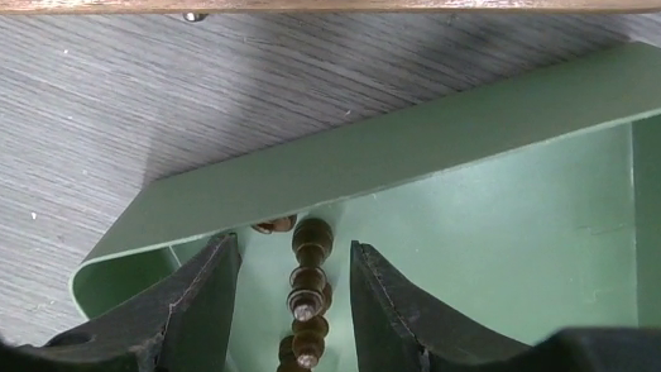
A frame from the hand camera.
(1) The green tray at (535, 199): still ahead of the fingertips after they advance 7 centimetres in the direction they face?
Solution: No.
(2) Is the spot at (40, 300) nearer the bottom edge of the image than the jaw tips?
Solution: Yes.
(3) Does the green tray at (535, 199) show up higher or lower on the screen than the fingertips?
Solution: In the shot, the green tray at (535, 199) appears higher than the fingertips.
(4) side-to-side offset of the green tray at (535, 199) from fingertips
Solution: Should be 9.5 centimetres right.
